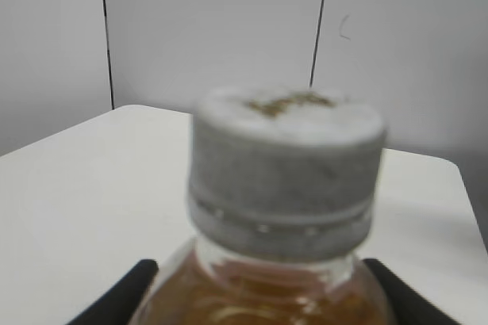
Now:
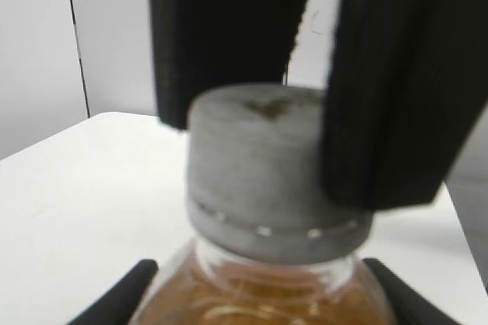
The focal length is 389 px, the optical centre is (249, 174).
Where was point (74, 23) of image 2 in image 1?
[105, 16]
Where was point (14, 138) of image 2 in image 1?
[39, 124]
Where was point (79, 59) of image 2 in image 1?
[107, 51]
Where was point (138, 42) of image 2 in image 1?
[165, 37]
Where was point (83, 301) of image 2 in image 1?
[91, 291]
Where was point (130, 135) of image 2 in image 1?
[151, 130]
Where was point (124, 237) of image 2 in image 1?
[136, 230]
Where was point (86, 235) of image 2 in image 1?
[100, 226]
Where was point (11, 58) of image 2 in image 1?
[41, 46]
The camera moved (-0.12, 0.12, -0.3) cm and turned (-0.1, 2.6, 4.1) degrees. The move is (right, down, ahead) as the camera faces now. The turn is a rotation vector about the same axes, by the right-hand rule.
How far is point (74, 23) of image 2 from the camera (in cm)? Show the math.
In image 1: (105, 16)
Lens distortion: small
With the camera's turn undone = (105, 16) rotated by (0.1, -2.6, -4.1) degrees = (73, 24)
Disparity in x = 73 − 74 = -1 px, too small to triangulate
Estimated depth ≈ 55.2 cm
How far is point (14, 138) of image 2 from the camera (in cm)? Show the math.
In image 1: (39, 124)
Lens distortion: small
With the camera's turn undone = (39, 124) rotated by (0.1, -2.6, -4.1) degrees = (12, 138)
Disparity in x = 12 − 14 = -2 px, too small to triangulate
Estimated depth ≈ 53.7 cm
